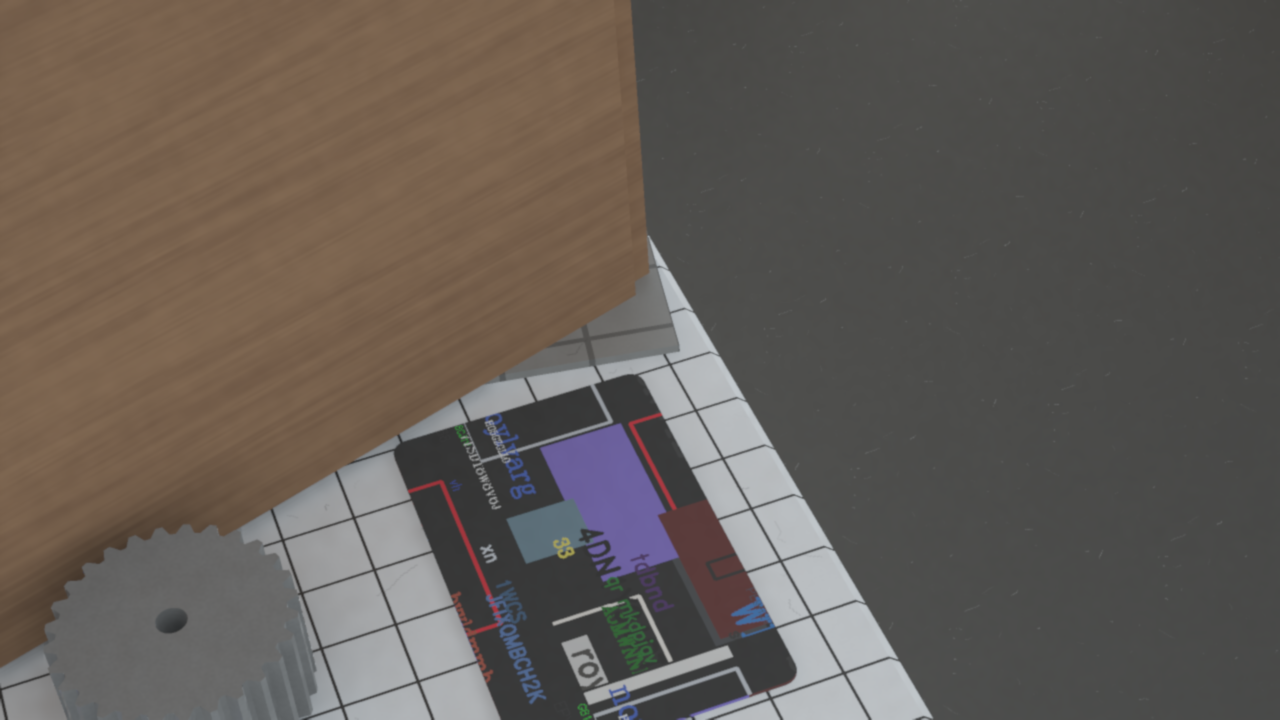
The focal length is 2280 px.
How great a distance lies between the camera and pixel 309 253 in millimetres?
420

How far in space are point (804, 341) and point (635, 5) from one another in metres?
0.478

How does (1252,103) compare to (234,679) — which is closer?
(234,679)

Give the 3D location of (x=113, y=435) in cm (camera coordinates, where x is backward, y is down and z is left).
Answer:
(-41.3, 1.4, 9.5)

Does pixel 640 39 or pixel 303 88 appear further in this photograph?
pixel 640 39

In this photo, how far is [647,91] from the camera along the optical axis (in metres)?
2.051

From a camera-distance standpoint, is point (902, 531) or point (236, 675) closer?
point (236, 675)

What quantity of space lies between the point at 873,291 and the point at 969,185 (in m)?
0.155

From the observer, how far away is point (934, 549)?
65.14 inches

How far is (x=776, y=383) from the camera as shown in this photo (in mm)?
1783

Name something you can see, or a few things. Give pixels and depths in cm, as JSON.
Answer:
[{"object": "gear", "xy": [182, 633], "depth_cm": 40.4}]

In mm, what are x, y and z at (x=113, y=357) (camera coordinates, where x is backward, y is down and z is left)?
(-403, 0, 93)

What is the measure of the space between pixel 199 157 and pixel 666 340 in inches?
4.88

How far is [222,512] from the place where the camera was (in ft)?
1.453

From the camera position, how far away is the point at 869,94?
203.1cm

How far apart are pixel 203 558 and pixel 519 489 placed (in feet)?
0.222

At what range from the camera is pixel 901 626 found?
5.270 ft

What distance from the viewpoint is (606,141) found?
1.497 feet
